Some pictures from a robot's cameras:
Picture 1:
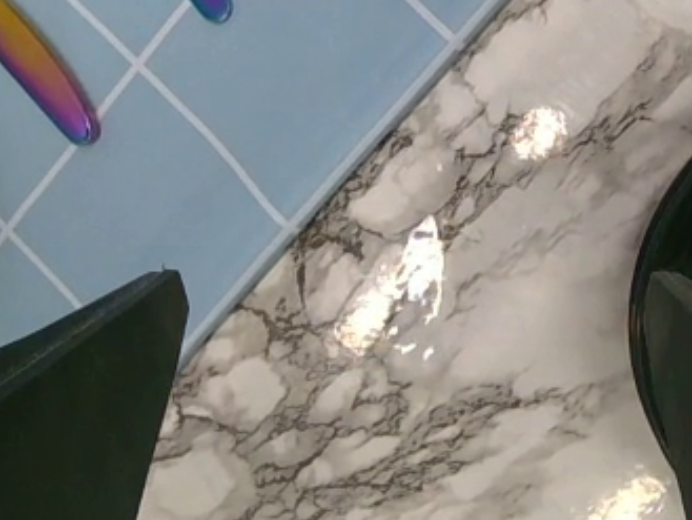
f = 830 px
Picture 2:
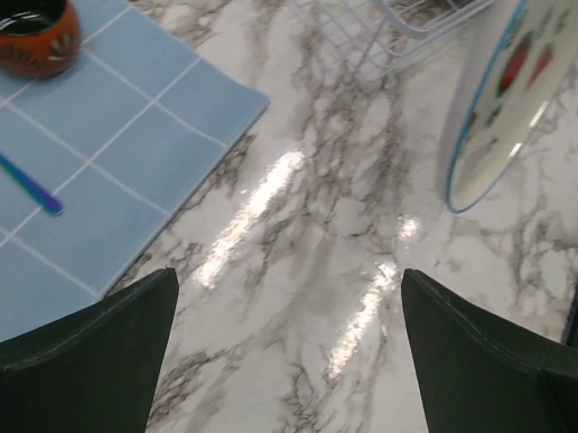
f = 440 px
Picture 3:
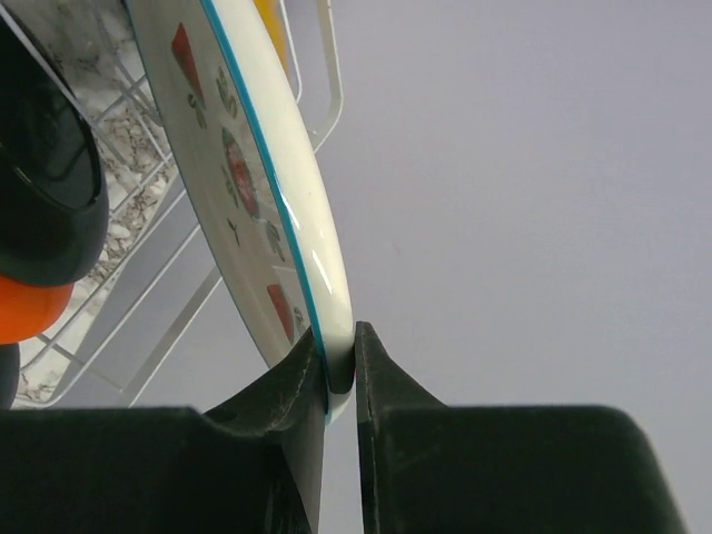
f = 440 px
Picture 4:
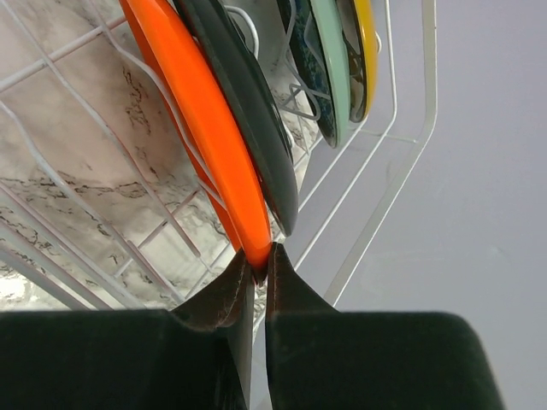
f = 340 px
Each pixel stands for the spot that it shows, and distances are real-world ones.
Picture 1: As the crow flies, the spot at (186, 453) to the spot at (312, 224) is 0.099m.
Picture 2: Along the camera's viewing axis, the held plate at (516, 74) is 0.288m out.
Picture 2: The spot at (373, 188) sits 0.440m from the camera.
